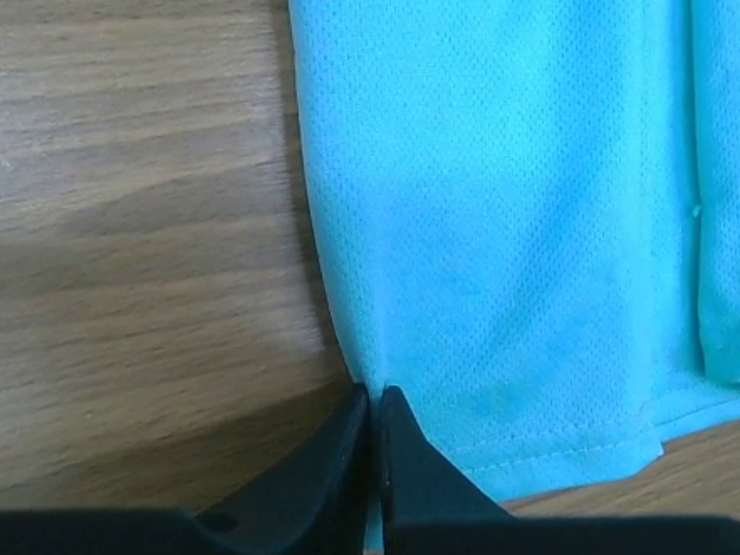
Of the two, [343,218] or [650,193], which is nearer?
[343,218]

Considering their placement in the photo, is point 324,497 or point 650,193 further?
point 650,193

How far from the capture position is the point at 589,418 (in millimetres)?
158

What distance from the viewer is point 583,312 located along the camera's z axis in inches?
6.21

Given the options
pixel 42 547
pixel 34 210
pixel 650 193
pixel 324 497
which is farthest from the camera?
pixel 650 193

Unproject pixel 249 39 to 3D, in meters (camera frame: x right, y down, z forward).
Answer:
(-0.025, -0.048, 0.138)

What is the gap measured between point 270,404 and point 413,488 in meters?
0.064

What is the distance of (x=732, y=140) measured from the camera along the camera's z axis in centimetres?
17.2

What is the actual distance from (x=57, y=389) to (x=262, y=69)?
76 millimetres

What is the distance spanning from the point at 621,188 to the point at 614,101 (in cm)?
2.1

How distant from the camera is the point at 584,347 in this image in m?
0.158

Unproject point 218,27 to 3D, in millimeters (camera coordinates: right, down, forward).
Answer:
(-30, -50, 136)

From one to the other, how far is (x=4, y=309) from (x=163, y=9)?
65 mm

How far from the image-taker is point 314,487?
8.8 centimetres

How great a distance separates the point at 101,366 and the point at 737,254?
0.159 meters

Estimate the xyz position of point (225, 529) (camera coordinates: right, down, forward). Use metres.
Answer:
(-0.016, 0.028, 0.072)

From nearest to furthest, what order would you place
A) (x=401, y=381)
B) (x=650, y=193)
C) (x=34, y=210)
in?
(x=34, y=210)
(x=401, y=381)
(x=650, y=193)

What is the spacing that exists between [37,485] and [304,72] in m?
0.098

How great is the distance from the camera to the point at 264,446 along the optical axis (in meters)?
0.143

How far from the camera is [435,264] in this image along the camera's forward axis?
0.491ft

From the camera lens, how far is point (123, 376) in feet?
0.434

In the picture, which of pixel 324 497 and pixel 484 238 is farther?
pixel 484 238

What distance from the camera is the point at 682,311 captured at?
17.9 cm
